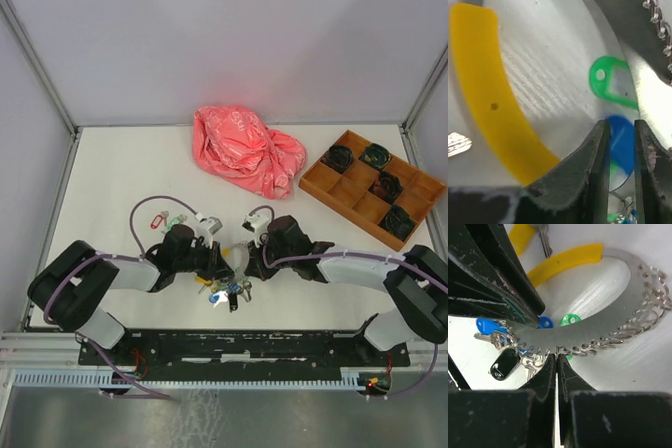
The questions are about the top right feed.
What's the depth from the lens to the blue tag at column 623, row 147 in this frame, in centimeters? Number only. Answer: 16.4
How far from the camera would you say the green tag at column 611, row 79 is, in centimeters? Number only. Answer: 16.6
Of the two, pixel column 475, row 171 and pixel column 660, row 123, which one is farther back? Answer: pixel column 660, row 123
